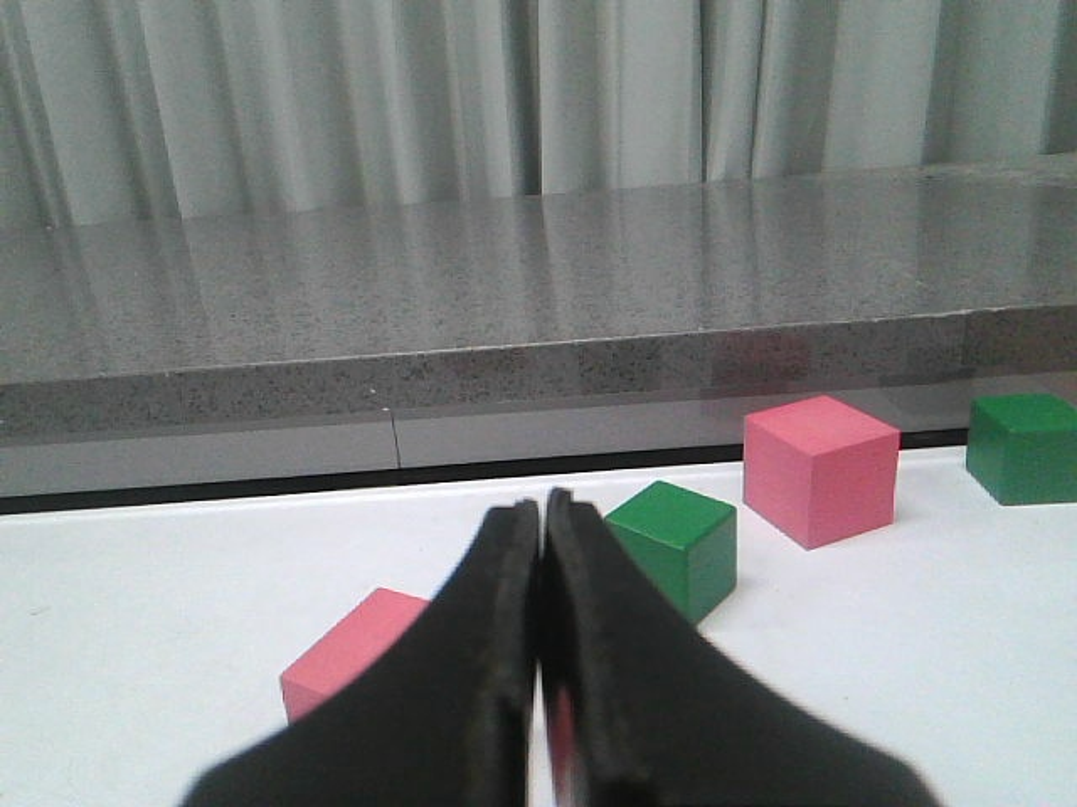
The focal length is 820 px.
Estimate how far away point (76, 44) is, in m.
1.105
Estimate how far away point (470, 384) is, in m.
0.539
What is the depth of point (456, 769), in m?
0.060
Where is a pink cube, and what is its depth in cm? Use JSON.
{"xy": [820, 458], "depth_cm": 43.9}
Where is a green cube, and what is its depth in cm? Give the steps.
Pixel: (679, 533)
Endpoints: (643, 490), (732, 588)
Size in pixels = sqrt((732 - 643)**2 + (588 - 490)**2) = 132 px
Physical size ~ 6.6 cm
Distance from the camera = focal length * physical size / size in pixels = 820 * 6.6 / 132 = 41.0 cm
